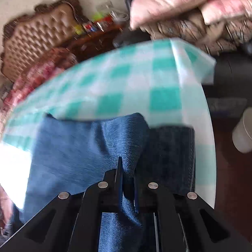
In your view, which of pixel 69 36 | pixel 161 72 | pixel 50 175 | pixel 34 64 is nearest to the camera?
pixel 50 175

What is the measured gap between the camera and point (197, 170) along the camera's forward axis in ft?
0.449

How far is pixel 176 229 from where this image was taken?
4.0 cm

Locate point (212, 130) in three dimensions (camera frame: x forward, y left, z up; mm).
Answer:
(160, -134, -6)

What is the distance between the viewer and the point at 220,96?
51.1 centimetres

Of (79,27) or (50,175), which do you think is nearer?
(50,175)

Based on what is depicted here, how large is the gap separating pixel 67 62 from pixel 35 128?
3.060ft

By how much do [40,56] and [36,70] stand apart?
1.721ft

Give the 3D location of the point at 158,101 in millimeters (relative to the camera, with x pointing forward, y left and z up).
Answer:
(216, -59, 44)

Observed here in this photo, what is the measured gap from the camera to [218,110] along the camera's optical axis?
1.990 feet

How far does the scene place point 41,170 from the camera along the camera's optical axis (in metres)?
0.219

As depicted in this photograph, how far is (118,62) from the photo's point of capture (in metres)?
0.344

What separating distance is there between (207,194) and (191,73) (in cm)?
22.5

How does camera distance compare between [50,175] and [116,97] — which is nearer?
[50,175]

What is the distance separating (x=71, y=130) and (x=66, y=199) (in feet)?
0.599

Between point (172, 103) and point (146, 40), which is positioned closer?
point (172, 103)

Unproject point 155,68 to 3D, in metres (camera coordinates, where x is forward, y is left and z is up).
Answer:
(0.267, -0.069, 0.135)

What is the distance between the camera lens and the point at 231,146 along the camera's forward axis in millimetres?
623

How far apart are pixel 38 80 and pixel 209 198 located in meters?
1.319

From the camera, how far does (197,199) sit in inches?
2.29

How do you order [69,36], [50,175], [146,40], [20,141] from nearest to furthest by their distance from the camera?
[50,175]
[20,141]
[146,40]
[69,36]

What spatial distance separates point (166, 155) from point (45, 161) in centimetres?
24.2

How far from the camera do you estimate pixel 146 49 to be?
0.330m
